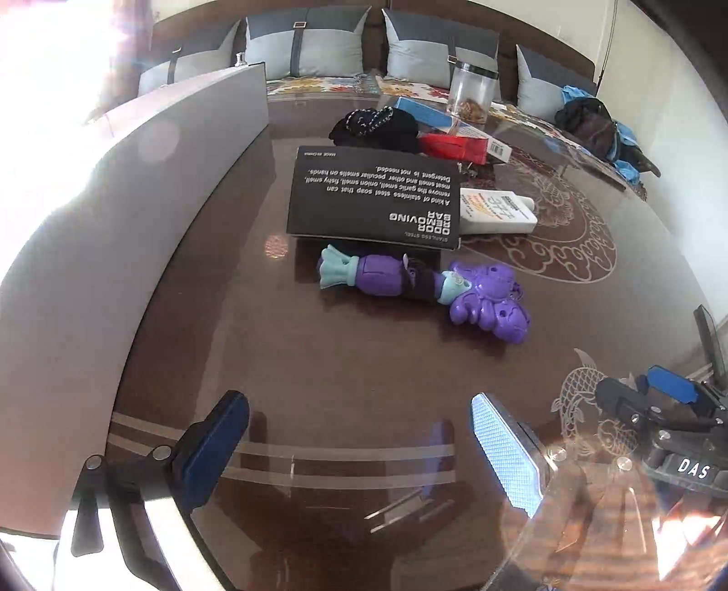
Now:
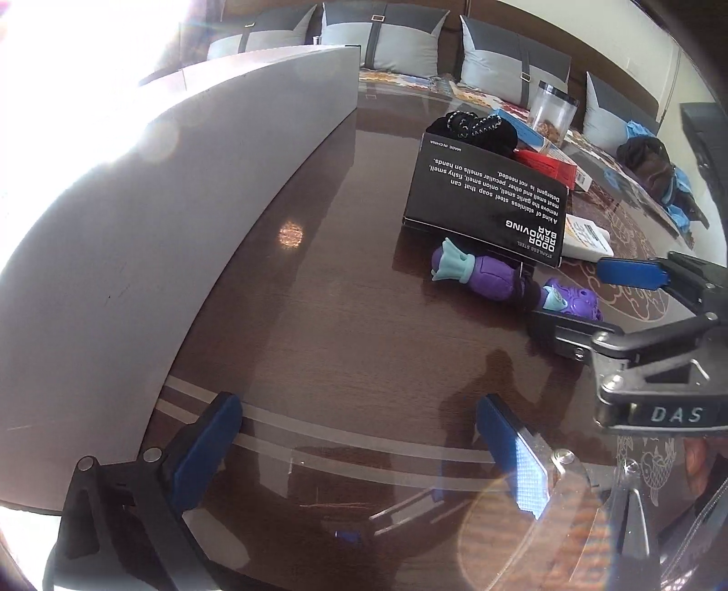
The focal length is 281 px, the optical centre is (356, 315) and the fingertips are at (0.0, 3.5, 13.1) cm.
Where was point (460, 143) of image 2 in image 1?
[336, 147]
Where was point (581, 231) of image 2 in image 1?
[497, 204]
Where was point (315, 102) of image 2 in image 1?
[218, 131]
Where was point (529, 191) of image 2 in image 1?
[414, 178]
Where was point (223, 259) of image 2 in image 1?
[144, 301]
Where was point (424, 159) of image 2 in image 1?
[299, 172]
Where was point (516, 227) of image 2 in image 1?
[402, 218]
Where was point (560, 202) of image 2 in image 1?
[451, 181]
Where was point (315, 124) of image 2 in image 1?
[221, 152]
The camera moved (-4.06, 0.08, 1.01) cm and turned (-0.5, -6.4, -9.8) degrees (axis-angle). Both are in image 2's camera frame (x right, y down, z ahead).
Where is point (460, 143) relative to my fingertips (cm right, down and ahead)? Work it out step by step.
Same point in image 1: (336, 147)
Lens distortion: too large to triangulate
Depth by eye ≈ 13.6 cm
Right of the camera ≈ 6.2 cm
Down from the camera ≈ -10.2 cm
From the fingertips = (right, down, depth) - fingertips = (6.2, -10.2, 13.6) - (0.0, 3.5, 13.1) = (6.2, -13.7, 0.5) cm
Would the fingertips close on that exact spot? no
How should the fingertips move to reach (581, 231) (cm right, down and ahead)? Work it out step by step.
Same point in image 1: (497, 204)
Lens distortion: too large to triangulate
Depth by eye ≈ 18.1 cm
Right of the camera ≈ 20.0 cm
Down from the camera ≈ -7.4 cm
From the fingertips = (right, down, depth) - fingertips = (20.0, -7.4, 18.1) - (0.0, 3.5, 13.1) = (20.0, -10.9, 5.0) cm
Would the fingertips close on that exact spot? no
